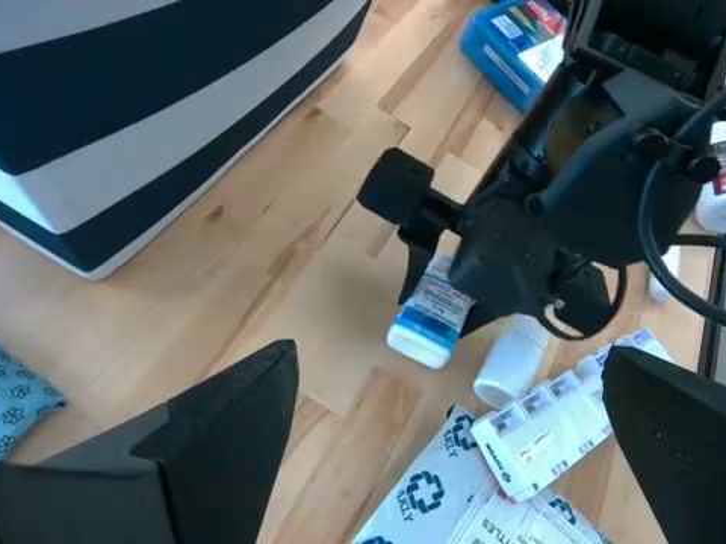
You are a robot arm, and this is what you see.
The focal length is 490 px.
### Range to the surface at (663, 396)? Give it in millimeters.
79

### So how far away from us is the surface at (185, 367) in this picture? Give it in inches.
13.9

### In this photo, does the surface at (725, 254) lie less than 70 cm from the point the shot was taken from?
yes

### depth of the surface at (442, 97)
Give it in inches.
21.3

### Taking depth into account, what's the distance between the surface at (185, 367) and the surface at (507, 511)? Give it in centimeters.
24.0

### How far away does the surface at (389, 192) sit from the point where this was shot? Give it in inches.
12.3

